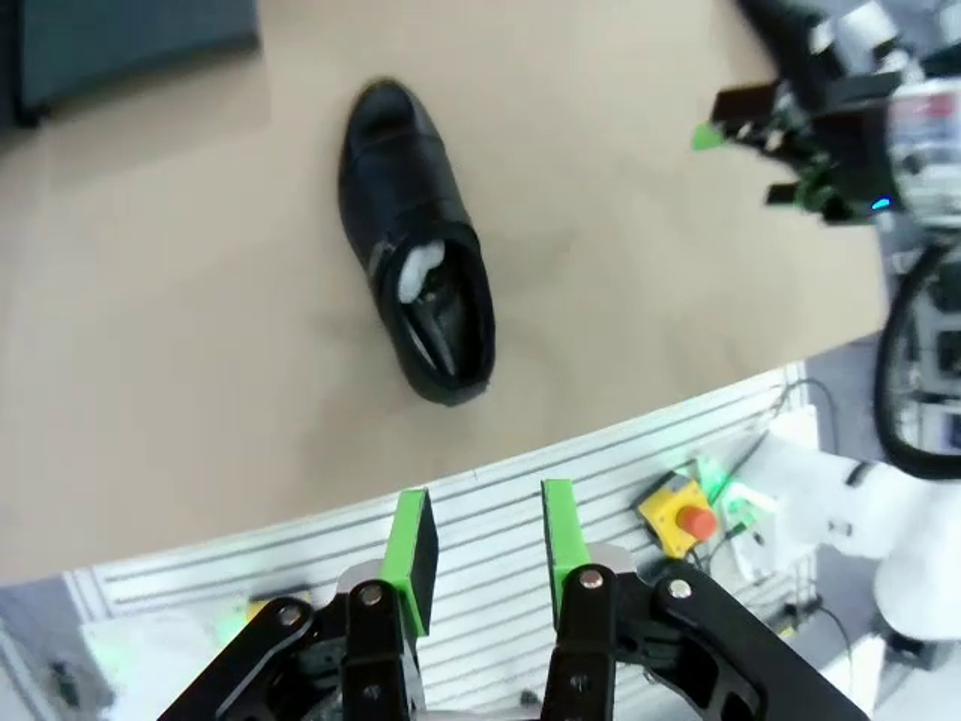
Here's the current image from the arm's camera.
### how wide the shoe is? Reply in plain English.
Something like 86 mm.

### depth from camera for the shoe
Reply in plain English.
It's roughly 386 mm from the lens.

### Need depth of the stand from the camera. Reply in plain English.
Looks like 313 mm.

